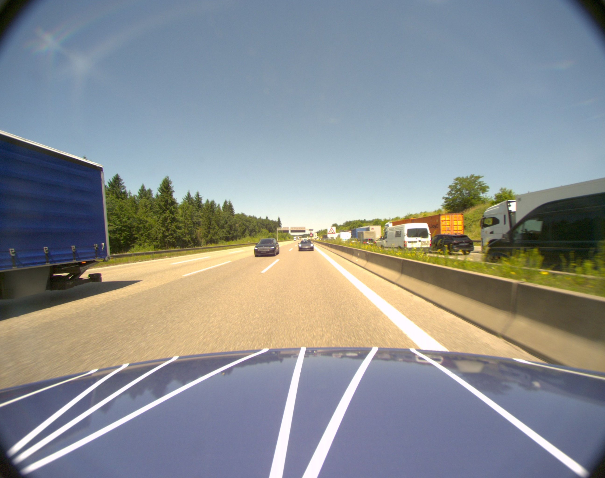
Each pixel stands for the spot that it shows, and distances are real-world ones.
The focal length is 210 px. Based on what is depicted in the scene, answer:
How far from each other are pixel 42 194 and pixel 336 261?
12.4 metres

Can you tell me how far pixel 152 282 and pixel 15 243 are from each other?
456cm

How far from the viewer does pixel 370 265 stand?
9.56m

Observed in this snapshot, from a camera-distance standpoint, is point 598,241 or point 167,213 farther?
point 167,213

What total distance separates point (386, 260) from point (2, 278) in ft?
32.3

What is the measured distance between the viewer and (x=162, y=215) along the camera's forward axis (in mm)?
72261

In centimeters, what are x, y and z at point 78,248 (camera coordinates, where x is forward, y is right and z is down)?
(592, -627, 19)

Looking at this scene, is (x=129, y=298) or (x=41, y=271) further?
(x=129, y=298)

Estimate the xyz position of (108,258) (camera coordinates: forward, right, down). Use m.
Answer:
(6.78, -6.22, 0.54)

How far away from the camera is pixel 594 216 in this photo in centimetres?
500

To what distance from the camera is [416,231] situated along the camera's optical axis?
56.2ft

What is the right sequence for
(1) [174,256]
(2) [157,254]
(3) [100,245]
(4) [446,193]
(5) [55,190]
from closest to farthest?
(5) [55,190] → (3) [100,245] → (2) [157,254] → (1) [174,256] → (4) [446,193]

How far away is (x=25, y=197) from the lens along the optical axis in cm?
483

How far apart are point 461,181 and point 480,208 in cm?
650

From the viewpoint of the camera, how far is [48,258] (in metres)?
5.20

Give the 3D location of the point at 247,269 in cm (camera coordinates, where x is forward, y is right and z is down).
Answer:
(1182, -315, 157)

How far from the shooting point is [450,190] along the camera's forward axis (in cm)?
4697

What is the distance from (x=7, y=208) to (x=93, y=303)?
2.91 meters

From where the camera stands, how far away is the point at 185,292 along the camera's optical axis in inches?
277

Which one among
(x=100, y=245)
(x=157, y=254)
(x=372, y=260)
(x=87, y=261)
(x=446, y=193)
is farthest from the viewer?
(x=446, y=193)

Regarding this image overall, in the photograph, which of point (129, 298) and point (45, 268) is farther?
point (129, 298)

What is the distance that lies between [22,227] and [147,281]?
4914 millimetres

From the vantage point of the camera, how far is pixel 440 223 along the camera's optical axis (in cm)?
2236
